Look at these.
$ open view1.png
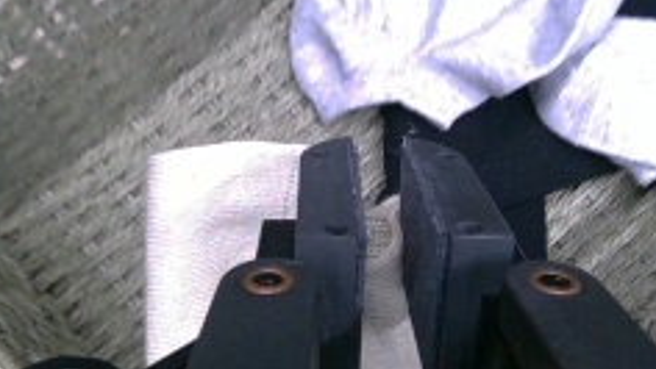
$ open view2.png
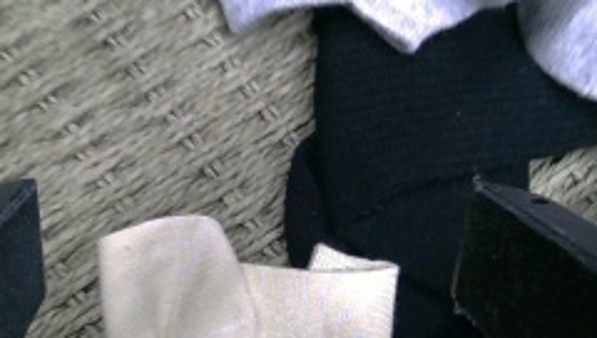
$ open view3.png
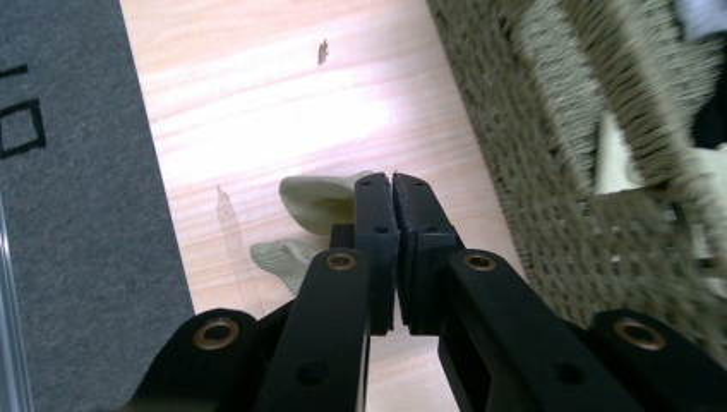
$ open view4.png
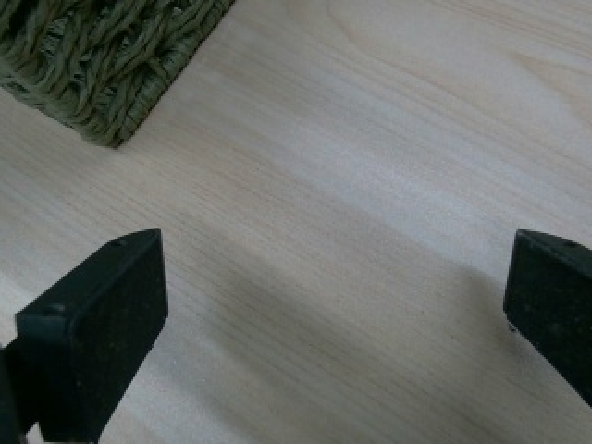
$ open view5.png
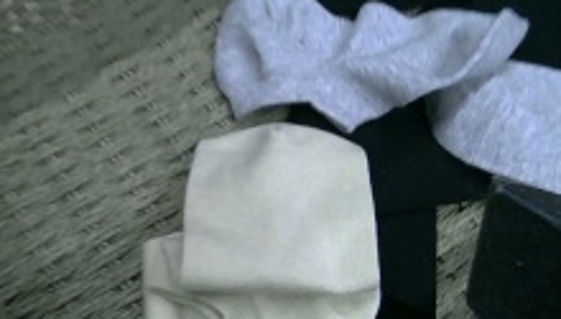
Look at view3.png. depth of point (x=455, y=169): 8.7 in.
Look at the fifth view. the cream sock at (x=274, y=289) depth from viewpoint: 8.4 in.
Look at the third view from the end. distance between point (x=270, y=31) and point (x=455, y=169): 5.6 in.
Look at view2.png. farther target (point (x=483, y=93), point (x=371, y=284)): Point (x=483, y=93).
